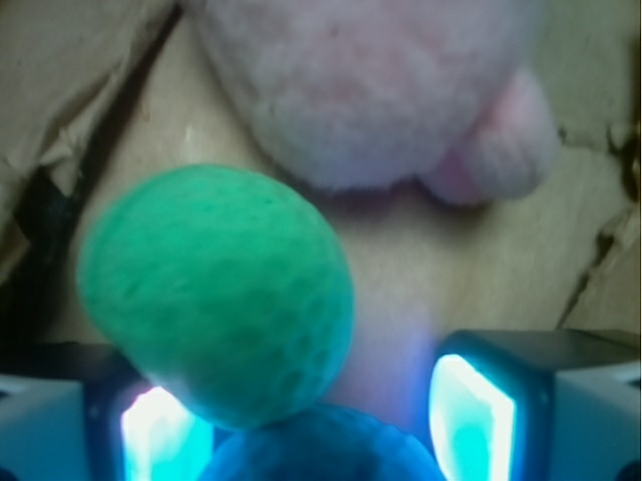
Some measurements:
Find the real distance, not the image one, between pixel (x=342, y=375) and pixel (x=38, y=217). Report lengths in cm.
~6.4 centimeters
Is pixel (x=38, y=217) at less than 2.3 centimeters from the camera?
no
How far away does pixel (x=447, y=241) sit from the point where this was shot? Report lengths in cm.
~6.6 centimeters
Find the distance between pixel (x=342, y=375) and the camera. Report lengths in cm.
~6.4 centimeters
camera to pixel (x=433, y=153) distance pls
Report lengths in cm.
~4.5 centimeters
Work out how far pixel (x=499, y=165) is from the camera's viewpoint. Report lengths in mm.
~45 millimeters
